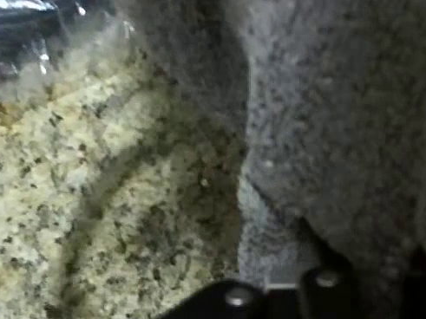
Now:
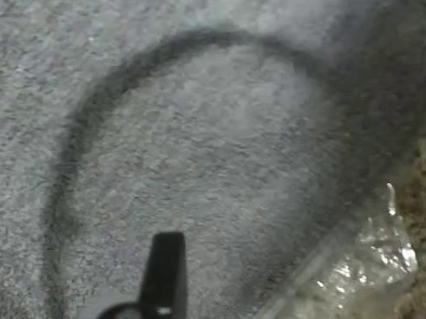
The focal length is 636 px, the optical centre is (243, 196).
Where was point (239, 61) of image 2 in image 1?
out of view
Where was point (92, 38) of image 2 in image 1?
out of view
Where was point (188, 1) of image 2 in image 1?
out of view
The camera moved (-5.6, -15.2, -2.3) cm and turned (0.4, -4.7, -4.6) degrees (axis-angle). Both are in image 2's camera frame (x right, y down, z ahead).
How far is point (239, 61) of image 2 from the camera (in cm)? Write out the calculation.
In image 1: out of view, so can't triangulate
Depth by eye ~ 29.0 cm
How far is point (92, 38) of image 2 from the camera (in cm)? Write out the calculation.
In image 1: out of view, so can't triangulate
Depth by eye ~ 29.6 cm
